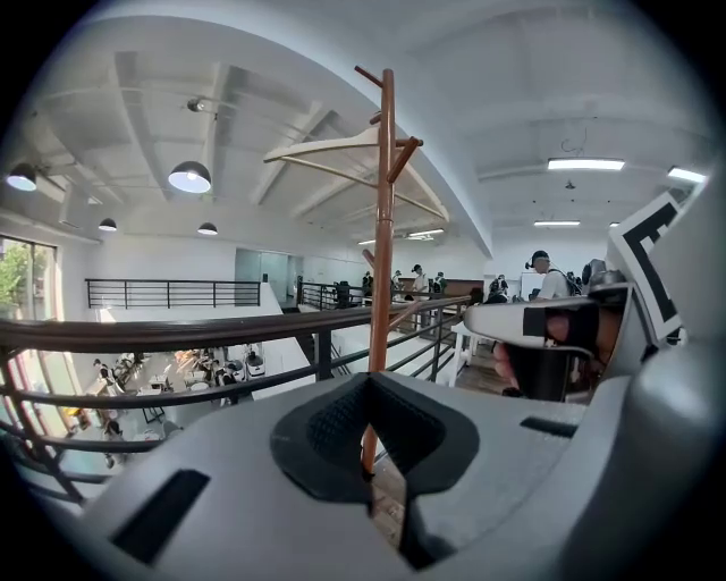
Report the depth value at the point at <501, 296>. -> 280.7cm
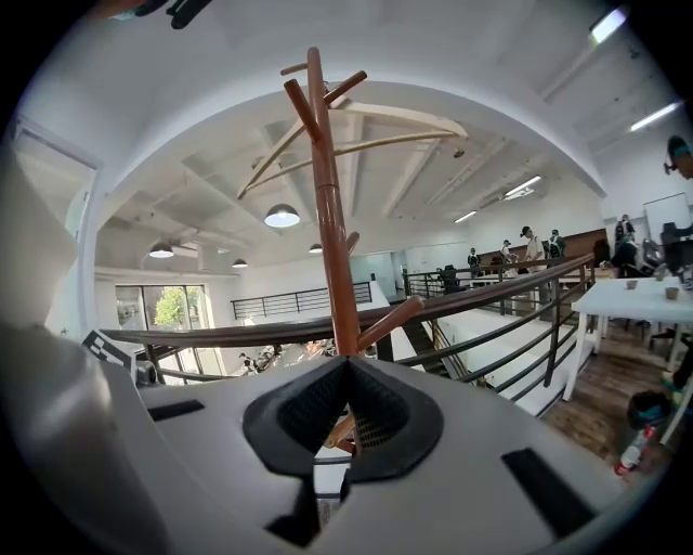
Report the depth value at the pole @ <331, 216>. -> 18.9cm
